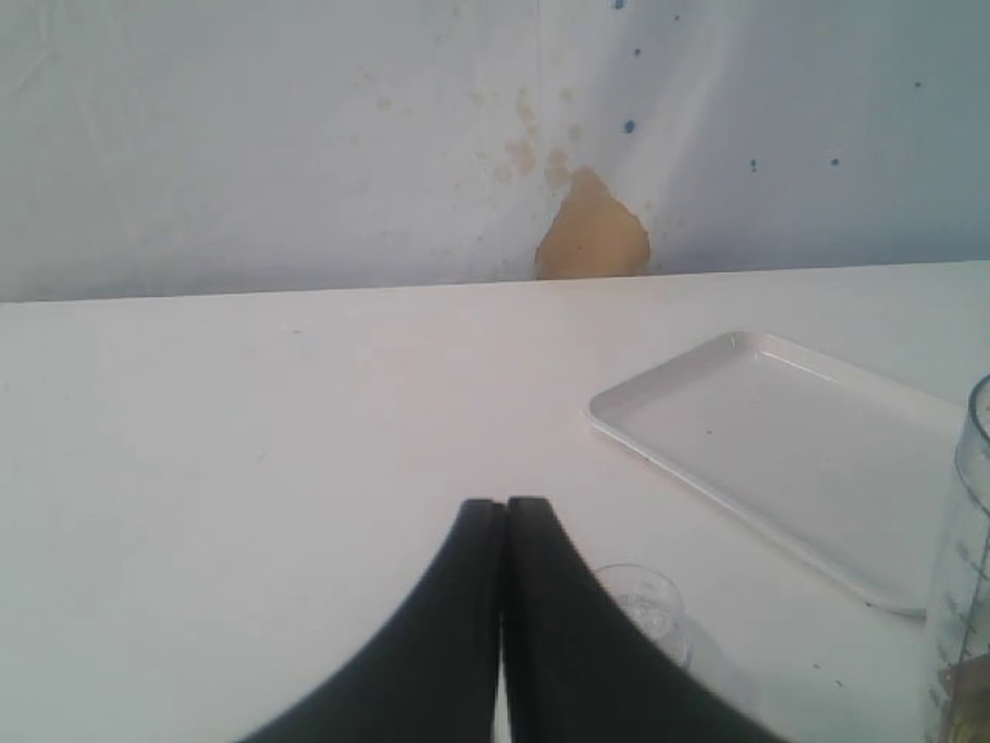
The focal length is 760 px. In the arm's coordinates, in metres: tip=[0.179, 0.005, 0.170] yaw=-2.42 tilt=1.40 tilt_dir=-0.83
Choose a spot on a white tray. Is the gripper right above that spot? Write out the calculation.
White tray: at (829, 455)
Going straight down, the gripper lands: below the picture
Offset right in the picture: about 0.182 m
Offset up in the picture: about 0.267 m
Picture right, in the arm's axes = (cos(yaw), sin(yaw)) = (cos(-2.42), sin(-2.42)) = (-0.751, -0.661)
Picture up, in the arm's axes = (-sin(yaw), cos(yaw)) = (0.661, -0.751)
Move = offset right * picture right + offset up * picture up = 0.182 * (-0.751, -0.661) + 0.267 * (0.661, -0.751) = (0.040, -0.321) m
Target = tip + move = (0.179, 0.005) + (0.040, -0.321) = (0.219, -0.316) m
Length of the move = sqrt(0.040^2 + (-0.321)^2) = 0.323 m
Lined up (within 0.02 m)? 0.323 >= 0.02, so no
